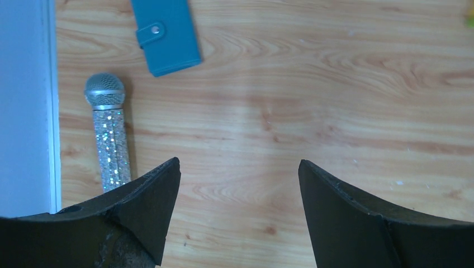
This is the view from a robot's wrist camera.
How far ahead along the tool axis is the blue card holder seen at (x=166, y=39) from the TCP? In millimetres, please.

224 millimetres in the pointing direction.

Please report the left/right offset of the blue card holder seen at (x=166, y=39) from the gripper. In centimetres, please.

It comes to 10.0 centimetres left.

